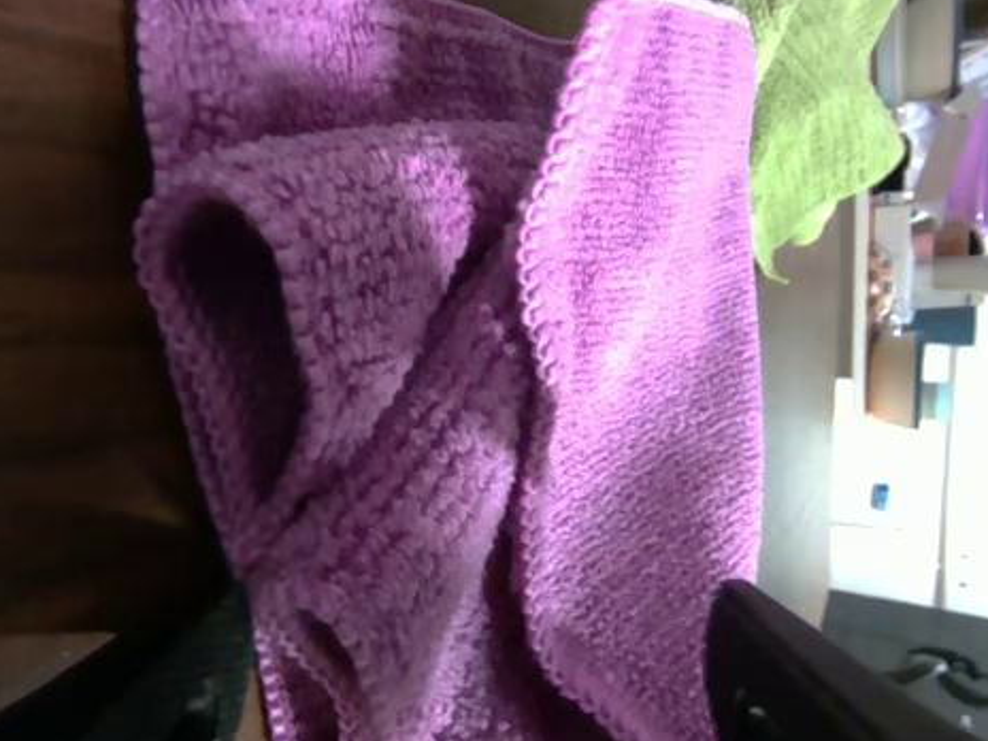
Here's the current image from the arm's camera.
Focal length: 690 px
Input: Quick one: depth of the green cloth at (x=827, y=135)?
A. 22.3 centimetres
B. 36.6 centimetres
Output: B.
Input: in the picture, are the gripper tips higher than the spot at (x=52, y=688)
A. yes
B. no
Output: A.
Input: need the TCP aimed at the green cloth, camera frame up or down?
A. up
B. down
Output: A.
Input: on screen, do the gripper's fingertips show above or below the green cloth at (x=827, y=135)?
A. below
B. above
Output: A.
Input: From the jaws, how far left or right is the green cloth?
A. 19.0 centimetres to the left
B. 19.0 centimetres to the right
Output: B.
